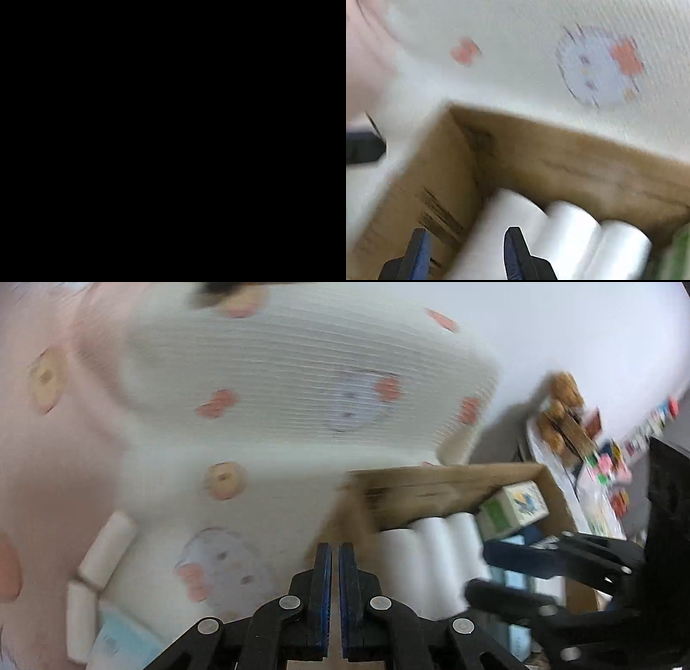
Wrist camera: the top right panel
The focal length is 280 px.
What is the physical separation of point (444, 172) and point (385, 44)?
0.345 meters

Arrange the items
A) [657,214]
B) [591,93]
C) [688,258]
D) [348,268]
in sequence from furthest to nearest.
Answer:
[591,93] → [657,214] → [688,258] → [348,268]

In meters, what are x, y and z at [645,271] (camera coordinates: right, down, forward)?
(0.125, 0.118, 0.223)

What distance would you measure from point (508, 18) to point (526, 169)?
0.669ft

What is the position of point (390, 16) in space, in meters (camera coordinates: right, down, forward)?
(-0.189, -0.197, 0.374)

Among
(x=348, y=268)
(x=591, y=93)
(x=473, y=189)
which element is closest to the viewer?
(x=348, y=268)

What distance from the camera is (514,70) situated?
15.42 inches

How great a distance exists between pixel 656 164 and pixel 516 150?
9.6cm

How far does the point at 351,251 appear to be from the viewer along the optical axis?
130 millimetres

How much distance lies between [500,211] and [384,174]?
26.0cm

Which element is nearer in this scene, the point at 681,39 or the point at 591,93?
the point at 681,39

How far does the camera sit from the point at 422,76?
47.3 cm

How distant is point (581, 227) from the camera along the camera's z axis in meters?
0.197

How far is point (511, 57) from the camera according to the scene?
373 mm

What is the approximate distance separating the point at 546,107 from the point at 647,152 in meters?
0.277

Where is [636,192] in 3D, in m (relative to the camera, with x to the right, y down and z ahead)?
(0.082, 0.034, 0.179)

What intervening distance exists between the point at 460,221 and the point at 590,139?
13.5 cm

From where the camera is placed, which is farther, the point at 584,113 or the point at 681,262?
the point at 584,113

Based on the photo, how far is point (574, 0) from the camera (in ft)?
0.886

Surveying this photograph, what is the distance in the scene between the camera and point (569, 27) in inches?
11.79

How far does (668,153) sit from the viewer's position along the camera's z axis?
36.9 cm

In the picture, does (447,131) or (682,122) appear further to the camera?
(682,122)

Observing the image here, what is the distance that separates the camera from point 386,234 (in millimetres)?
152
